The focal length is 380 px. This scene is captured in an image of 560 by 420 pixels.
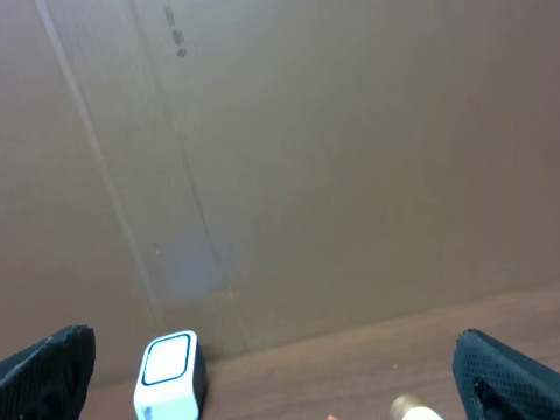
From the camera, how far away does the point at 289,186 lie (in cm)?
63.3

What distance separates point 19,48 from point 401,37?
23.93 inches

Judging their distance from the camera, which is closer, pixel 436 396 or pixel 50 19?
pixel 436 396

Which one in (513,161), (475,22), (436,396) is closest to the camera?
(436,396)

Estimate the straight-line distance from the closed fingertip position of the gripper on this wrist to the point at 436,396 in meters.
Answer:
0.466

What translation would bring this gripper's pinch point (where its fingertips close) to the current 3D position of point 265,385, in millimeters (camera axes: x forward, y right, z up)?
(490, -21, -238)

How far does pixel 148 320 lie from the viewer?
703 millimetres

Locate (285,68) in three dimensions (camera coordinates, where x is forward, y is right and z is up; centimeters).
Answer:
(58.9, 0.8, 22.1)

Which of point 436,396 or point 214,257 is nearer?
point 436,396

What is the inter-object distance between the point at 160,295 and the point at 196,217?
0.167m

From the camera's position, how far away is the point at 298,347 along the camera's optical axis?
2.184ft

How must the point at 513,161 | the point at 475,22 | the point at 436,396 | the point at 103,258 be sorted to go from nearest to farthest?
the point at 436,396 < the point at 475,22 < the point at 513,161 < the point at 103,258

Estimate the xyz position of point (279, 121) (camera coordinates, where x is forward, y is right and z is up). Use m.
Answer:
(0.608, -0.001, 0.141)

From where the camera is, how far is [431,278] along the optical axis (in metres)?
0.657

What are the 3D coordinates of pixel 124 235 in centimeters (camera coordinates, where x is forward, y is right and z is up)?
(66.6, -27.6, -4.5)

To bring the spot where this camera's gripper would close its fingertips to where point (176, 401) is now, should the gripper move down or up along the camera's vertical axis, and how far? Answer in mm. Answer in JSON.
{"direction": "down", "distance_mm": 241}

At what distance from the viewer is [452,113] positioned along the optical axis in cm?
59.4

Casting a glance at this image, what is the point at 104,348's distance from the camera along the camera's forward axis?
72.2 centimetres

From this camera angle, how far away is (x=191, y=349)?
59.5 centimetres

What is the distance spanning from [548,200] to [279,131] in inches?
17.86

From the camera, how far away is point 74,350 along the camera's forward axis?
0.086 metres

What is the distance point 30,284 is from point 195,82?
0.488m

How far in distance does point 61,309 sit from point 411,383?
2.049 ft

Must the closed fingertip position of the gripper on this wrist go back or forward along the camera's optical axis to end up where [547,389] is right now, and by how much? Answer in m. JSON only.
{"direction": "back", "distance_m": 0.030}

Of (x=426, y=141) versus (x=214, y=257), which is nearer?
(x=426, y=141)

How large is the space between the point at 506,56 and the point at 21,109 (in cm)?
78.2

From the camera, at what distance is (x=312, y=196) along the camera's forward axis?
63.5 centimetres
